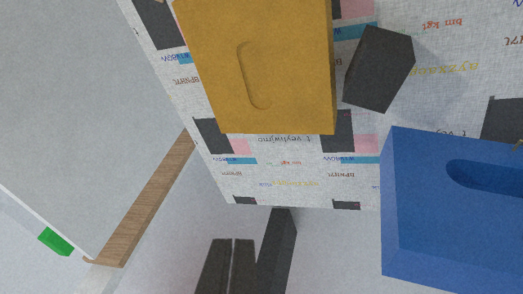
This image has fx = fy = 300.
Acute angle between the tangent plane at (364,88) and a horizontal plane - 0 deg
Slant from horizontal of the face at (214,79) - 0 deg
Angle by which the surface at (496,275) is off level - 1 deg
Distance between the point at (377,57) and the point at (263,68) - 14 cm
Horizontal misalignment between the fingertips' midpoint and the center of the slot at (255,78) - 13 cm
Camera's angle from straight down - 47 deg
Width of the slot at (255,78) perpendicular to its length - 3 cm
